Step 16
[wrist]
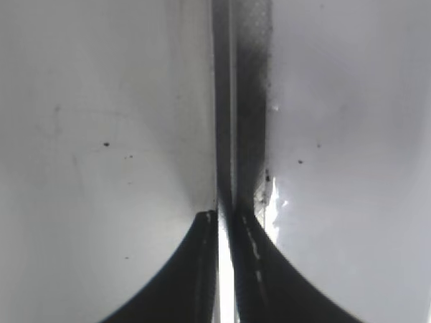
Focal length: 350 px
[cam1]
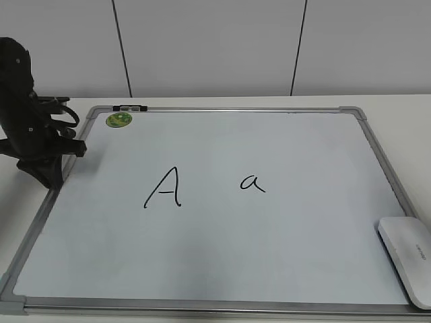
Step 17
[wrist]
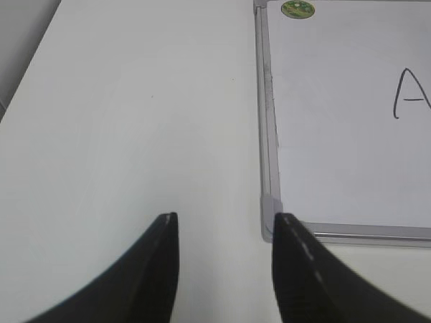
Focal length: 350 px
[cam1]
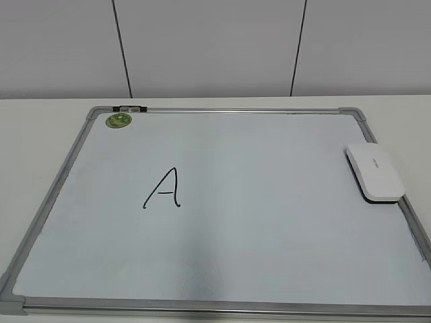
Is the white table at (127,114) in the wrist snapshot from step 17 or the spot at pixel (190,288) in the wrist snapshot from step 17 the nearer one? The spot at pixel (190,288) in the wrist snapshot from step 17
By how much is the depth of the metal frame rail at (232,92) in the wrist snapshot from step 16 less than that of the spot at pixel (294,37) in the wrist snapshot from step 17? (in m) 0.405m
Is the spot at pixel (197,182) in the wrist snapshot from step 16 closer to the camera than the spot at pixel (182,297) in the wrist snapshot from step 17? Yes
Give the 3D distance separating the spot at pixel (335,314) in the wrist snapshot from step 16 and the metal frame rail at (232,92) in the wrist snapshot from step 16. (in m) 0.070m
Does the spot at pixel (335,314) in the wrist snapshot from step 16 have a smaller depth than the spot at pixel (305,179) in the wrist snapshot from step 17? Yes
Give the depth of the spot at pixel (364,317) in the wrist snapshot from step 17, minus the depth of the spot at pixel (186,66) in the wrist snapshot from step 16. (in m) -0.045m
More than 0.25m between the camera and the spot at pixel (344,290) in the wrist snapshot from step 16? No
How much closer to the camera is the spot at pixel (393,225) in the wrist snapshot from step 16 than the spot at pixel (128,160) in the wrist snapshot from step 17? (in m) 0.266m
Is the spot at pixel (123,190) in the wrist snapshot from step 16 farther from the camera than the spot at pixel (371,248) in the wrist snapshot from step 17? No
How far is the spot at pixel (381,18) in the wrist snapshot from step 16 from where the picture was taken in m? 0.103m
